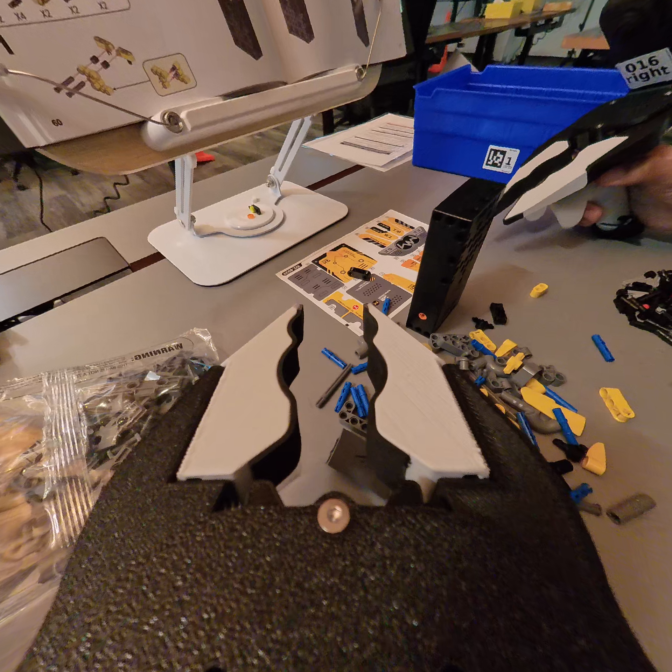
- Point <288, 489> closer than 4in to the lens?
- No
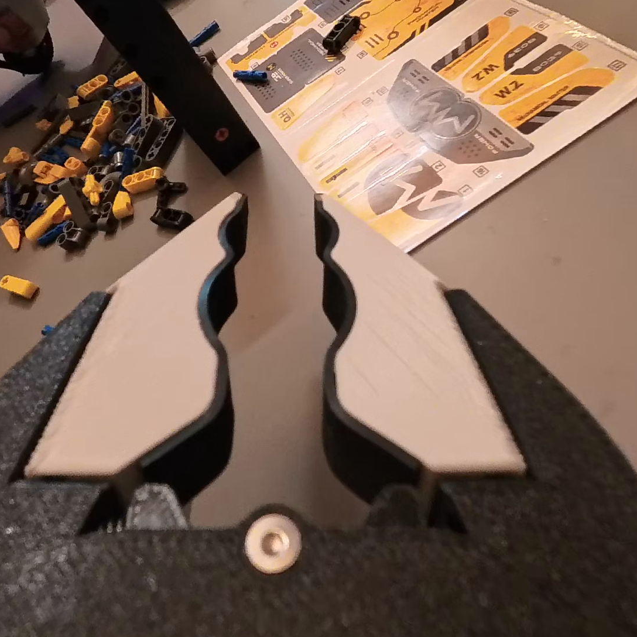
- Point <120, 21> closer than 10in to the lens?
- Yes
